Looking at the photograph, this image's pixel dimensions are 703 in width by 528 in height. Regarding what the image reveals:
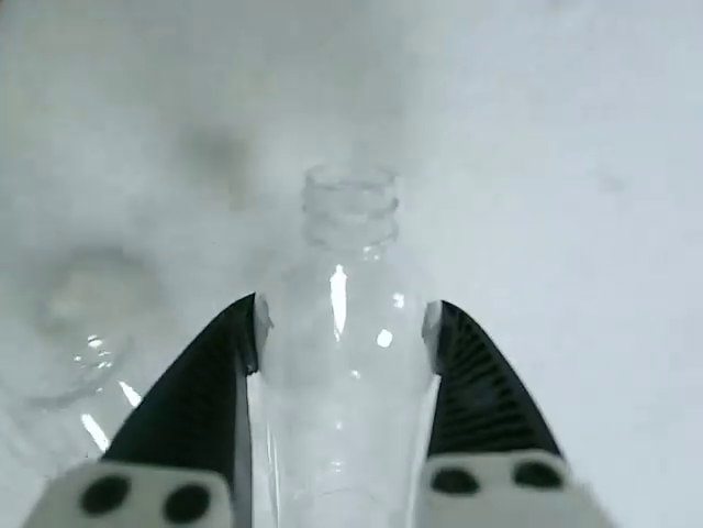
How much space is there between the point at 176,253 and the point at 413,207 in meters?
0.080

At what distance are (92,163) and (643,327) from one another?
0.205 m

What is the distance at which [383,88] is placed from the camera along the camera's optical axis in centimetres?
14.8

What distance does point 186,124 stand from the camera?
14.5 centimetres

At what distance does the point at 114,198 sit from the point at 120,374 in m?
0.064

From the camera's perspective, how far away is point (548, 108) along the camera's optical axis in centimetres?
15.9

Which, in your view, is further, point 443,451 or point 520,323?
point 520,323

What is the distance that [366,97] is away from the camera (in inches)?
5.82

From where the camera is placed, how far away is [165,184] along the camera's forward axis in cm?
15.2

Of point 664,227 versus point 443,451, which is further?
point 664,227

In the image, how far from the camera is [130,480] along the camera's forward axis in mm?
74

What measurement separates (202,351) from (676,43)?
0.555ft

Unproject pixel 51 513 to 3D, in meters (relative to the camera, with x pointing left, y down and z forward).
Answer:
(0.043, 0.034, 0.068)

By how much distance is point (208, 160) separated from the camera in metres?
0.150

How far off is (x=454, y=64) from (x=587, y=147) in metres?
0.054

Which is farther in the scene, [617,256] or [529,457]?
[617,256]

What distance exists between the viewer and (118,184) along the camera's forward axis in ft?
0.495

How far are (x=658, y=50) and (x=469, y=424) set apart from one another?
0.139 meters

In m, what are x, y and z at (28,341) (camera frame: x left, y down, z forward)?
(0.112, 0.026, 0.167)

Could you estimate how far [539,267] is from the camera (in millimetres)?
178

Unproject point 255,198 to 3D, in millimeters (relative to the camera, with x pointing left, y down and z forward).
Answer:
(34, -21, 157)
